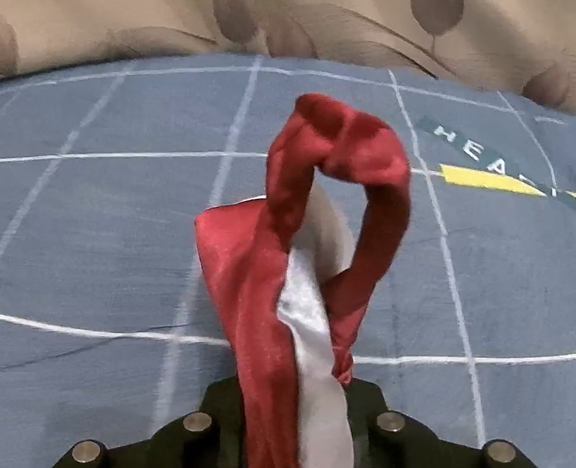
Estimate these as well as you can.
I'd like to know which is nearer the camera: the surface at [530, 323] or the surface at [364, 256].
the surface at [364, 256]
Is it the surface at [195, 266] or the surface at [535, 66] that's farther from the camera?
the surface at [535, 66]
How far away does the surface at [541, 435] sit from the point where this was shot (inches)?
about 4.4 inches
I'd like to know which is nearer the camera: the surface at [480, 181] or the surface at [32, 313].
the surface at [32, 313]
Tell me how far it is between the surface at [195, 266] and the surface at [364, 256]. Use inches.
about 4.4 inches
